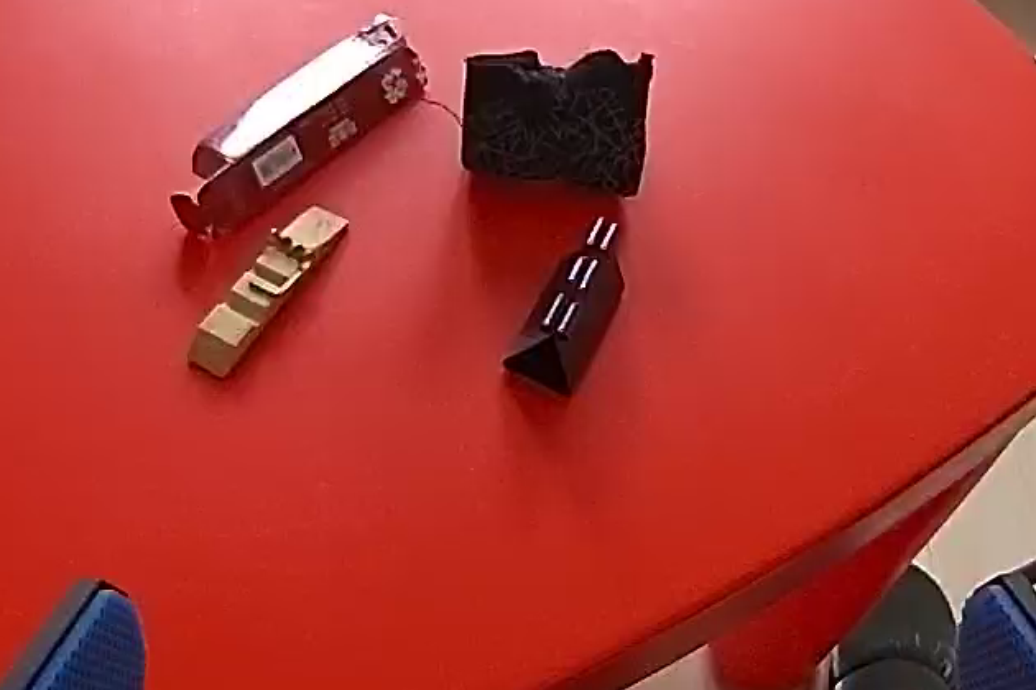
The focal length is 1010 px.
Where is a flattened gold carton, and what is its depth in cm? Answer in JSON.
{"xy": [265, 294], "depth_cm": 24.8}
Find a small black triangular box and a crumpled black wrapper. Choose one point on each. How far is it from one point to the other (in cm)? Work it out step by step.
Small black triangular box: pixel (569, 311), depth: about 24.2 cm
Crumpled black wrapper: pixel (558, 122), depth: about 28.0 cm
Offset in the image plane: about 5.3 cm
Depth offset = 28.0 - 24.2 = 3.8 cm
Distance = sqrt(offset in the image plane^2 + depth offset^2) = sqrt(5.3^2 + 3.8^2) = 6.5 cm
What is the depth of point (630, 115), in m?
0.28
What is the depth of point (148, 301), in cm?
24.8
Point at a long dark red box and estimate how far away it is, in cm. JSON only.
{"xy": [303, 125], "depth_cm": 27.9}
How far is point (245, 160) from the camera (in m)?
0.26
